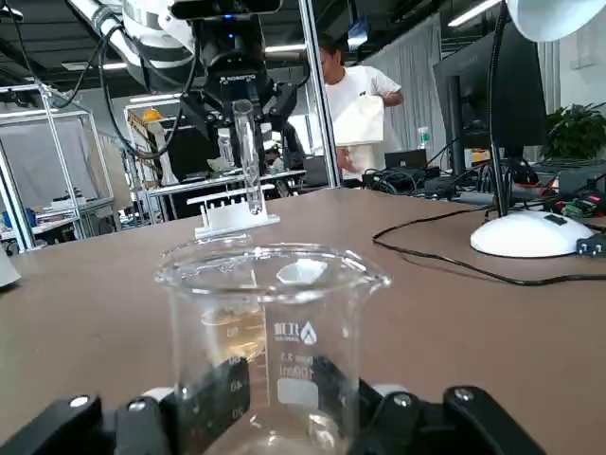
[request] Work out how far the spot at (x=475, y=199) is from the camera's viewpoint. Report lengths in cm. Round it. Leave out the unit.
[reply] 78
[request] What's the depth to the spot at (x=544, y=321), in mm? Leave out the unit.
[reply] 295
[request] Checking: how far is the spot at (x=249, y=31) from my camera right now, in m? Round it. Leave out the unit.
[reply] 0.40
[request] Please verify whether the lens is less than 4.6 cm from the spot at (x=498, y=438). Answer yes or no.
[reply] no
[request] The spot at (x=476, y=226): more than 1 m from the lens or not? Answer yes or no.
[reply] no
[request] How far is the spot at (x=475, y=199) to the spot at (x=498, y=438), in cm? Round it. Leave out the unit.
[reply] 76
